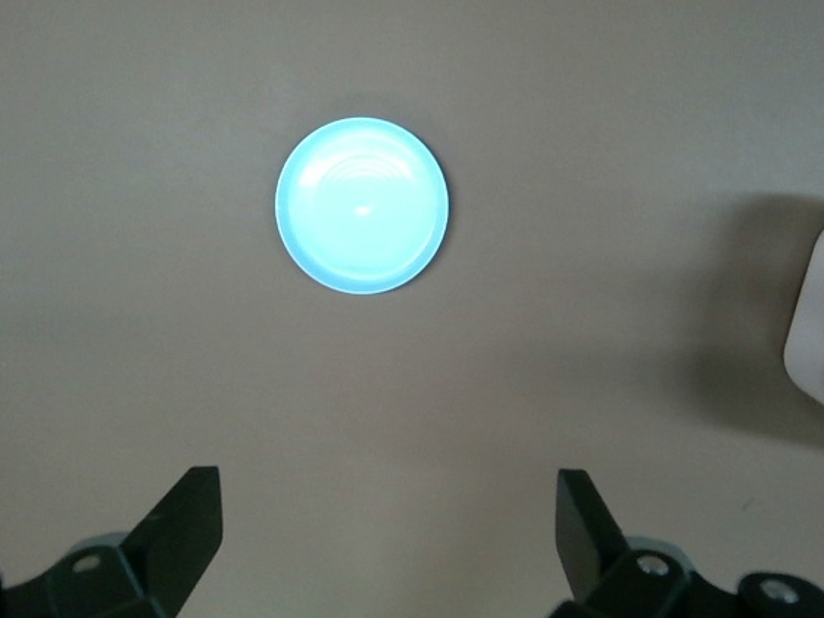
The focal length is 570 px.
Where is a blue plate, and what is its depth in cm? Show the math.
Pixel: (362, 194)
Opposite edges: (361, 118), (361, 293)
Size in the image = 293 - 118 = 175 px
Physical size ~ 18.5 cm
Distance from the camera = focal length * physical size / size in the image = 570 * 18.5 / 175 = 60.3 cm
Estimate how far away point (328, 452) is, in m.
0.66
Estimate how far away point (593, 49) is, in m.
0.58
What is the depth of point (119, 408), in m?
0.68
